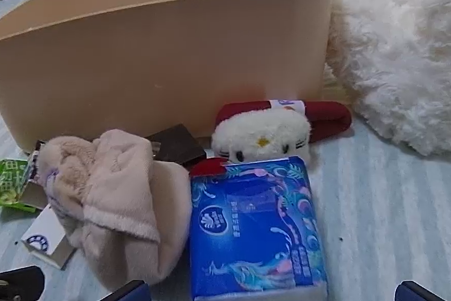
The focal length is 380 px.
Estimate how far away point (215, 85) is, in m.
0.254
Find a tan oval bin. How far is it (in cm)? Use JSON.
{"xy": [158, 42], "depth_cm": 22.1}
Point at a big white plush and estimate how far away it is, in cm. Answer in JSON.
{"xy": [424, 62], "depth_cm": 24.8}
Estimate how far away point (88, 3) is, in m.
0.359
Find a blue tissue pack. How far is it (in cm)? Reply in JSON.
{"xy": [255, 236], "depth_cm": 19.8}
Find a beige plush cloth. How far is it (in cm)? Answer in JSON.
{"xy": [117, 200], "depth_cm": 17.0}
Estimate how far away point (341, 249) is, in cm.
23.2
